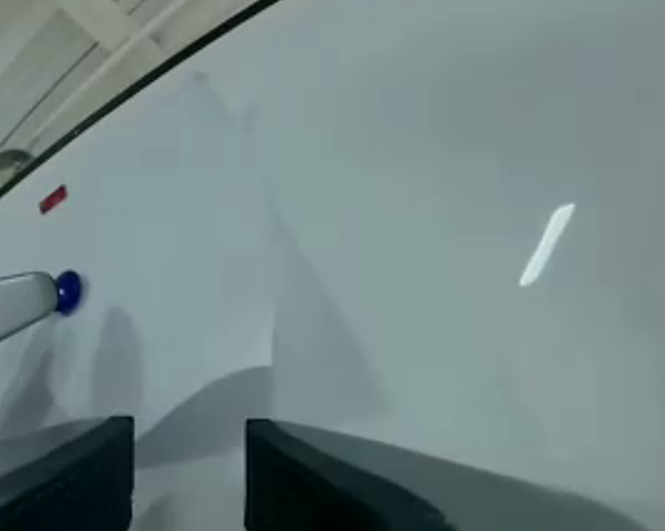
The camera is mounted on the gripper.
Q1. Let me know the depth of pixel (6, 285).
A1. Roughly 13.5 cm from the viewpoint.

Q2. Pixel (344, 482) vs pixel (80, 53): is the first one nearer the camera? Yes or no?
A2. Yes

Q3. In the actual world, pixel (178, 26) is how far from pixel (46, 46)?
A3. It's about 55.9 cm.

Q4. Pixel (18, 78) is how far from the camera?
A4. The camera is 107.5 cm from pixel (18, 78).

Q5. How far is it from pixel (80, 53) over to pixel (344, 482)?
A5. Approximately 170.1 cm.

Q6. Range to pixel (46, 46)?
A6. About 104.1 cm.

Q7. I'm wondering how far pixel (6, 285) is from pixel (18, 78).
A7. Straight line: 165.7 cm.

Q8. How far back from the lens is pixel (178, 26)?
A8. It's 124.5 cm away.

